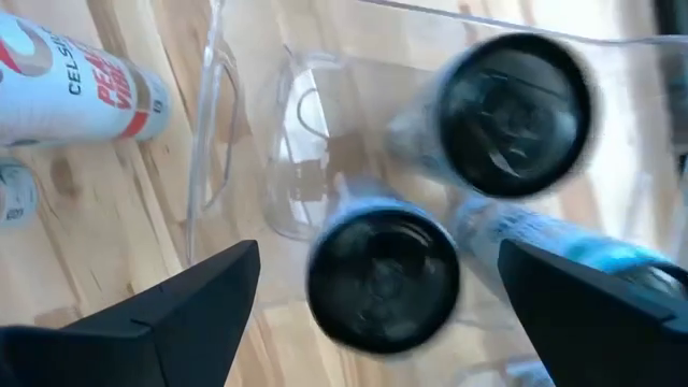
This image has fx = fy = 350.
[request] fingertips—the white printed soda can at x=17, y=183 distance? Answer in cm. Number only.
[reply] 29.5
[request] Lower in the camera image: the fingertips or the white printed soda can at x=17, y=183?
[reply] the fingertips
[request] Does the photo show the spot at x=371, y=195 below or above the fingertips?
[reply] above
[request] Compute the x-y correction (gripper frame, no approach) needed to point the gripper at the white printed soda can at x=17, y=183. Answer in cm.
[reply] left by 25.6 / down by 2.7
